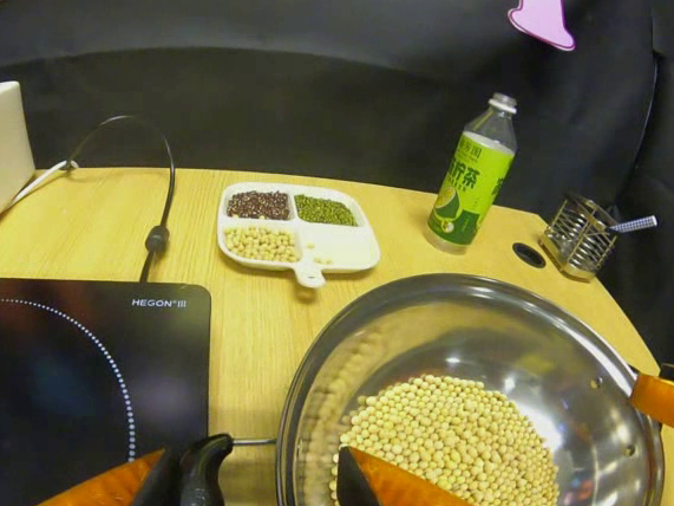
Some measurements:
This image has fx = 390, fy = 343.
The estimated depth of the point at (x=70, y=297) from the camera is 18.4 cm.
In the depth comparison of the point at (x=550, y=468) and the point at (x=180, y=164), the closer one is the point at (x=550, y=468).
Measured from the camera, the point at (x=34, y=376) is 13.4 cm away.
